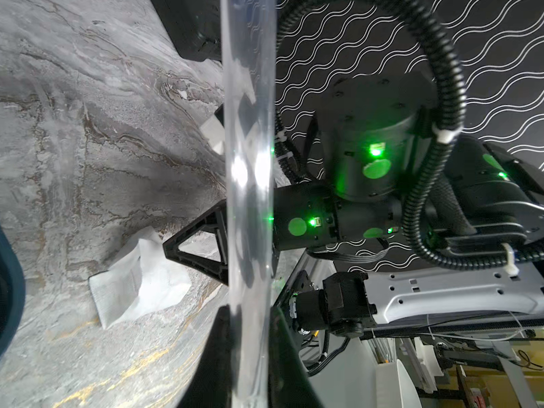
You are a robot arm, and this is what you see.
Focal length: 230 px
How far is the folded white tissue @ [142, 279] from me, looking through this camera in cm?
about 21.2 cm
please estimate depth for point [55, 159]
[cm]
about 20.4 cm
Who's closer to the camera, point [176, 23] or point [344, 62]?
point [176, 23]
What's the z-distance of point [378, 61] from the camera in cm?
about 55.5 cm
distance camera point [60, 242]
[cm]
about 19.0 cm
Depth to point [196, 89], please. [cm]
about 44.2 cm
